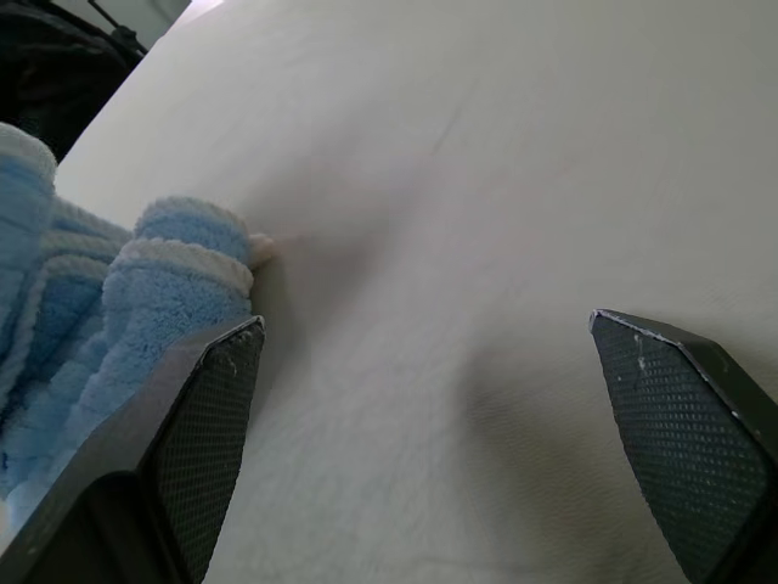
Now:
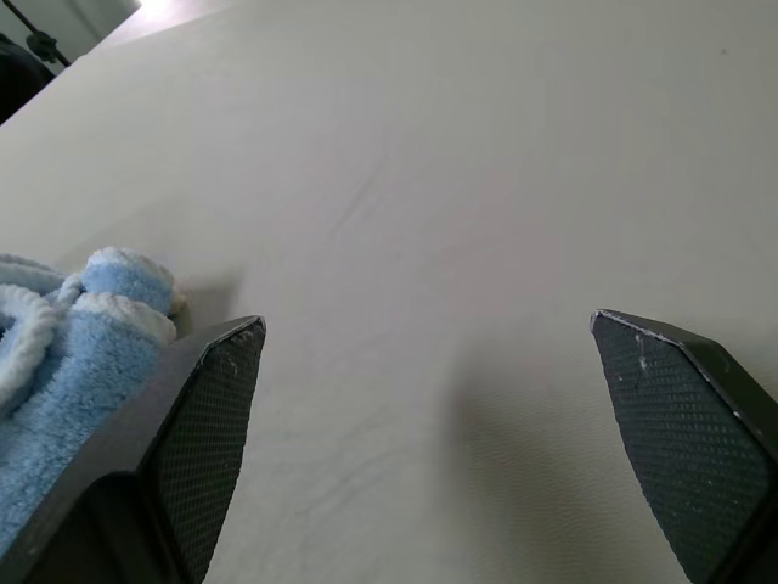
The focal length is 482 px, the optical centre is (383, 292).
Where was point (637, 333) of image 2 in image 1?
on the gripper
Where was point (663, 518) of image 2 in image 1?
on the gripper
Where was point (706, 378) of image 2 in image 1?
on the gripper
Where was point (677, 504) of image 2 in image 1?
on the gripper
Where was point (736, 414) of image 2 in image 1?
on the gripper
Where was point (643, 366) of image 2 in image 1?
on the gripper
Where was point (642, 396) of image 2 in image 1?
on the gripper
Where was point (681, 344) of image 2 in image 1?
on the gripper
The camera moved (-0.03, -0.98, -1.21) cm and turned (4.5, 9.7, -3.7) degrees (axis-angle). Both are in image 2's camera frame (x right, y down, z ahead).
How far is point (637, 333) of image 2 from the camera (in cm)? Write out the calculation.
Same point in image 1: it moves with the camera, so can't triangulate
Depth ≈ 8.4 cm
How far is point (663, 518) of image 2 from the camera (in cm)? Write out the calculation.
Same point in image 1: it moves with the camera, so can't triangulate
Depth ≈ 7.5 cm
